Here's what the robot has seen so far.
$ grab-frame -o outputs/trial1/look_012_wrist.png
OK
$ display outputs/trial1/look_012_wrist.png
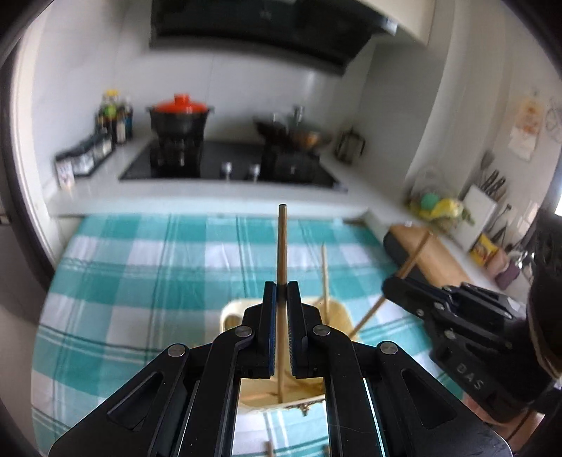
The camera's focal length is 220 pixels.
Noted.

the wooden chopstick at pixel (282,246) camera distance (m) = 0.140
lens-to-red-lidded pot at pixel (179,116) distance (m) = 0.558
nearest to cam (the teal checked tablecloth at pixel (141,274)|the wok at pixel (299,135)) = teal checked tablecloth
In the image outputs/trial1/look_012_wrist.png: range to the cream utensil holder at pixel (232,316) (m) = 0.234
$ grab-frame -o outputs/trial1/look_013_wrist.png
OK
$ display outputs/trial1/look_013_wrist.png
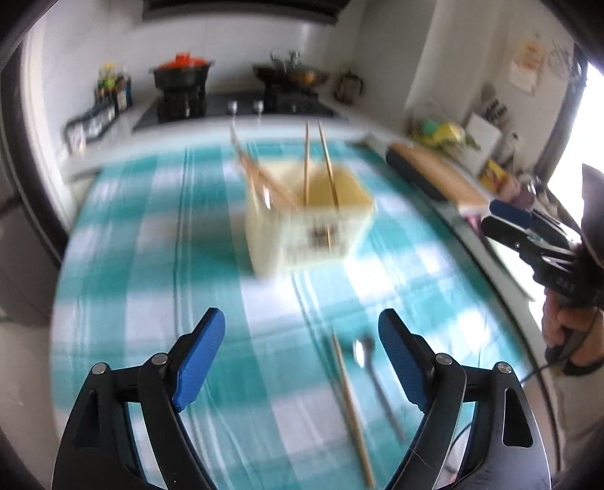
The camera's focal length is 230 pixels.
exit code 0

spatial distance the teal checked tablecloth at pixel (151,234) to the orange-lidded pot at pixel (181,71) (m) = 0.600
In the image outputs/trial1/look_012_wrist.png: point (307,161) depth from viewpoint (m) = 0.789
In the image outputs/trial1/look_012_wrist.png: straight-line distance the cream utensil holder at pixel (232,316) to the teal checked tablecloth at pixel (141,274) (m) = 0.253
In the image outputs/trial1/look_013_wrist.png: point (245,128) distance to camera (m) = 0.583
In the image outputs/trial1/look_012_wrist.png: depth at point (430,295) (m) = 0.113
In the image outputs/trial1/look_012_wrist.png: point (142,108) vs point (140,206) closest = point (140,206)
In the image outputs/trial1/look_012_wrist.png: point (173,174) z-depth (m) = 0.571
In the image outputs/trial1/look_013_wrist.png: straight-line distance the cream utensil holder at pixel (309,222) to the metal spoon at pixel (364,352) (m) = 0.183
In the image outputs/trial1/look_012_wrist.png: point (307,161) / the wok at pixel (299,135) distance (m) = 0.149
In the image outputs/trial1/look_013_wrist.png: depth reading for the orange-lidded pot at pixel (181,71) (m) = 0.525
